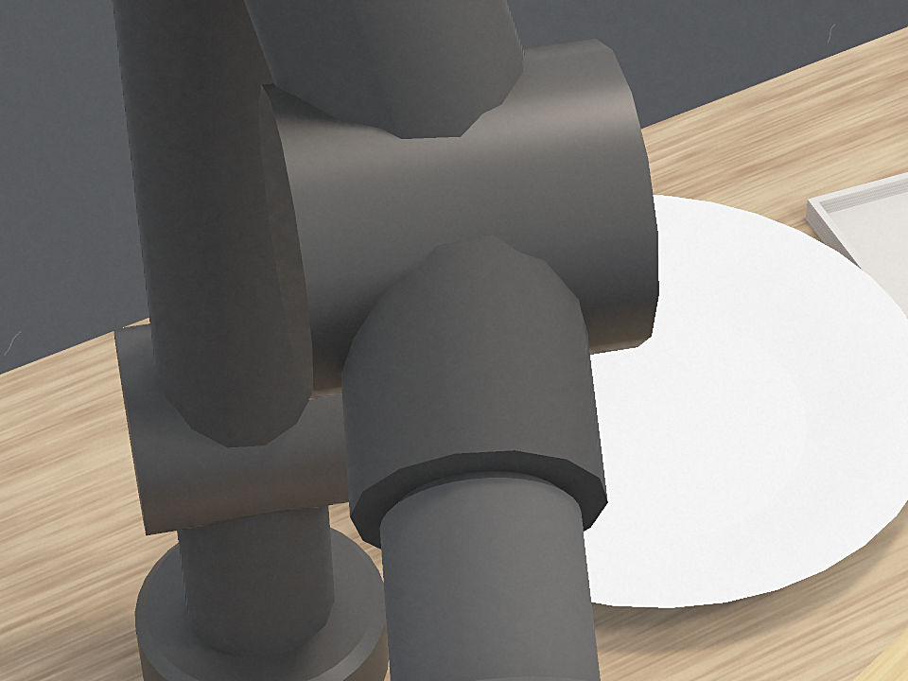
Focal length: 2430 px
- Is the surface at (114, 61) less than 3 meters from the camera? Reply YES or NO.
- YES.
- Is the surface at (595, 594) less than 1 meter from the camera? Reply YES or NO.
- YES.
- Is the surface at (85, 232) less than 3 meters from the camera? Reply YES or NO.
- YES.
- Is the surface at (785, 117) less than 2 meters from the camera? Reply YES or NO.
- YES.
